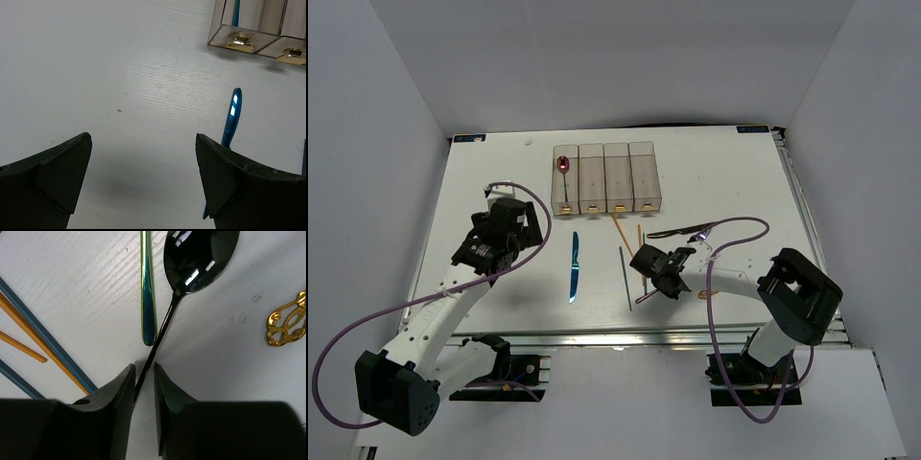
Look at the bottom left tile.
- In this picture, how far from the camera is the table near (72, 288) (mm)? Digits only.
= 139
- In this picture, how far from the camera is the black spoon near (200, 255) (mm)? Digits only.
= 114
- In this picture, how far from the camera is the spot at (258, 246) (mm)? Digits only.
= 112
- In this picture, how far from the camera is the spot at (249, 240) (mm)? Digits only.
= 112
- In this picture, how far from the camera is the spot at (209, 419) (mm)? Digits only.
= 32
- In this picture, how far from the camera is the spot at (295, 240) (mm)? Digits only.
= 109
